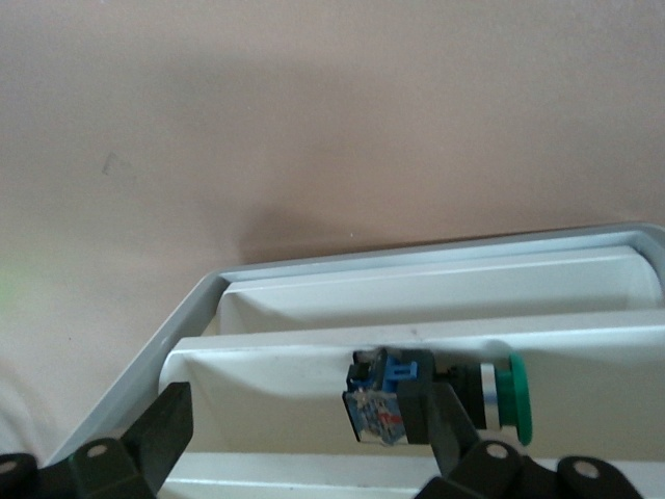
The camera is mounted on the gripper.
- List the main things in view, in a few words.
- Push-button part, pale divided tray, black gripper fingers, plain surface
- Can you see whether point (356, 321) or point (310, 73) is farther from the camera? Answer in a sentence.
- Point (356, 321) is the more distant one.
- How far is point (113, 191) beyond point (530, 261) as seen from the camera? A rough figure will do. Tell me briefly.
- Approximately 6 centimetres.
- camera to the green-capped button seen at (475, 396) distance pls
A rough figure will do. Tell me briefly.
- 17 centimetres, roughly.
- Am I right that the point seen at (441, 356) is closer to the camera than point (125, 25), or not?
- yes
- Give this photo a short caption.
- Gripper over a push button in a tray
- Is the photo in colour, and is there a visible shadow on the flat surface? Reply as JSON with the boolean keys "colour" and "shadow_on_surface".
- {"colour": true, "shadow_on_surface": true}
